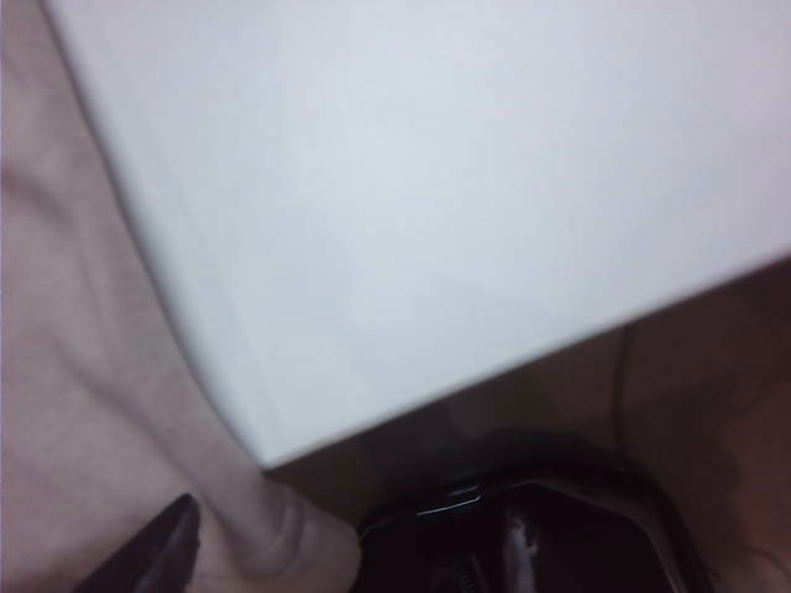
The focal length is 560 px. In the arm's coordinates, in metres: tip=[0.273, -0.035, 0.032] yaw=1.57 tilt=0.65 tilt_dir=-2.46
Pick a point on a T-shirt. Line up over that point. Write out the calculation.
T-shirt: pixel (291, 544)
Going straight down, the gripper lands at: (367, 500)
Gap right in the picture ≈ -0.020 m
Gap up in the picture ≈ -0.015 m
Picture right, in the arm's axes = (cos(yaw), sin(yaw)) = (cos(1.57), sin(1.57)) = (0.001, 1.000)
Picture up, in the arm's axes = (-sin(yaw), cos(yaw)) = (-1.000, 0.001)
Move = gap right · picture right + gap up · picture up = -0.020 · (0.001, 1.000) + (-0.015) · (-1.000, 0.001) = (0.015, -0.020) m
New position = tip + move = (0.273, -0.035) + (0.015, -0.020) = (0.288, -0.055) m
Distance to move = √(0.015² + (-0.020)²) = 0.025 m
Lined up to begin with (within 0.02 m)? 0.025 ≥ 0.02, so no
